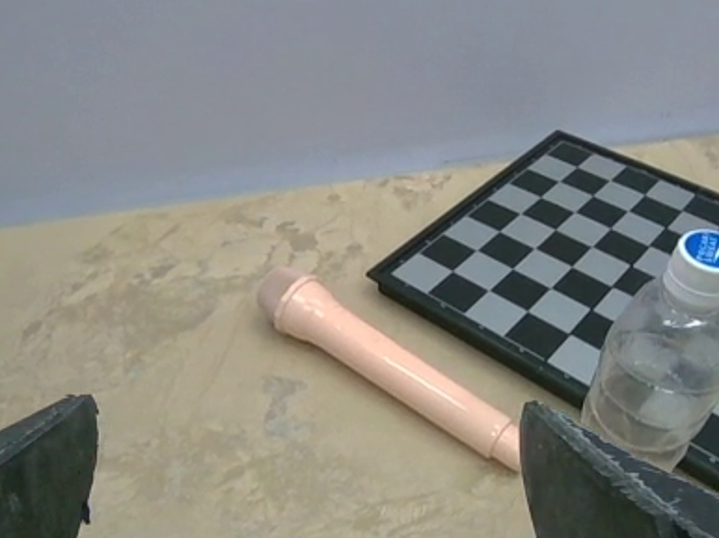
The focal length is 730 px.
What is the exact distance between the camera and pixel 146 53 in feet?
2.075

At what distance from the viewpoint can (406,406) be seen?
51.3 cm

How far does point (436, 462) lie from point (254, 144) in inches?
14.84

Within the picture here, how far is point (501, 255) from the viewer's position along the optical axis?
2.013 feet

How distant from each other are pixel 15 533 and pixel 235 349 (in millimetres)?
446

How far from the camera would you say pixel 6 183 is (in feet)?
2.199

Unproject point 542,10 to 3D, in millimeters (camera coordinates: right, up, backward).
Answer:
(177, 250, -711)

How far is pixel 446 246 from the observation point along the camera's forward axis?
2.037 feet

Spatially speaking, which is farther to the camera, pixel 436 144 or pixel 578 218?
pixel 436 144

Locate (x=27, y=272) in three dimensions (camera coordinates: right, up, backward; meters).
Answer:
(-0.283, -0.003, -0.611)

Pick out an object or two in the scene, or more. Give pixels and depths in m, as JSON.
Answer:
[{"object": "blue-capped bottle", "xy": [662, 375], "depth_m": 0.348}]

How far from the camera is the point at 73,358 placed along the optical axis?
539 mm

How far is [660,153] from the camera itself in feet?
2.583

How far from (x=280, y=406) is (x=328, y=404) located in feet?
0.112

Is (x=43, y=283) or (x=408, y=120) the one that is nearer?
(x=43, y=283)

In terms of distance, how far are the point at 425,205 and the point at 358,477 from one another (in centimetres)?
31.1

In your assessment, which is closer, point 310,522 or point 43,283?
point 310,522

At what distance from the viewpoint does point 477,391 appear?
1.720ft
